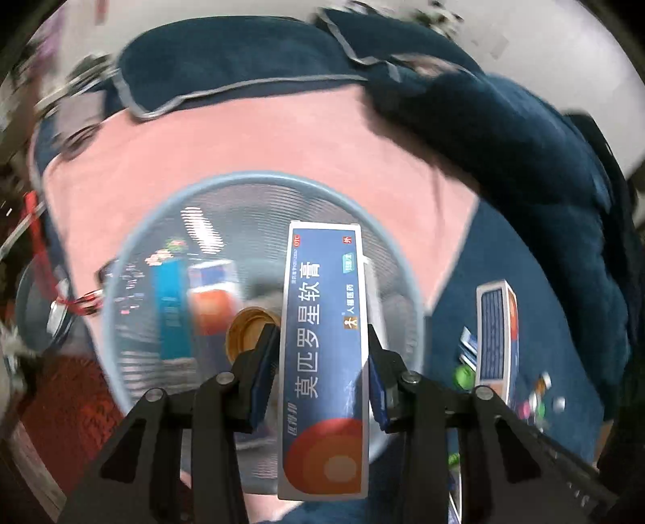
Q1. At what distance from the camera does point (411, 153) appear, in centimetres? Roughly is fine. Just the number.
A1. 44

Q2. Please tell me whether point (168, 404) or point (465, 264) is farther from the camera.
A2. point (465, 264)

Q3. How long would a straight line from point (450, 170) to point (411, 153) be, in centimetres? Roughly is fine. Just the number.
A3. 10

